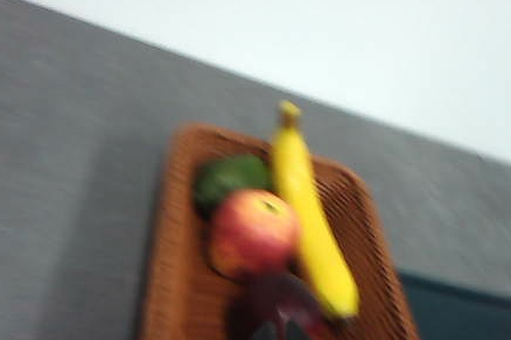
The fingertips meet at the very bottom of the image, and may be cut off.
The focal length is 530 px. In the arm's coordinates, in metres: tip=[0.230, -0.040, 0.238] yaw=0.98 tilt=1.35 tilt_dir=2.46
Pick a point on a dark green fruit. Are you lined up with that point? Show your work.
Dark green fruit: pixel (231, 177)
Spot straight below the gripper: below the picture
Offset right in the picture: about 0.008 m
Offset up in the picture: about 0.297 m
Picture right, in the arm's axes = (cos(yaw), sin(yaw)) = (cos(0.98), sin(0.98)) = (0.557, 0.830)
Picture up, in the arm's axes = (-sin(yaw), cos(yaw)) = (-0.830, 0.557)
Move = offset right * picture right + offset up * picture up = 0.008 * (0.557, 0.830) + 0.297 * (-0.830, 0.557) = (-0.242, 0.172) m
Target = tip + move = (0.230, -0.040) + (-0.242, 0.172) = (-0.012, 0.132) m
Distance to move = sqrt((-0.242)^2 + 0.172^2) = 0.297 m
Lined up (within 0.02 m)? 0.297 >= 0.02, so no
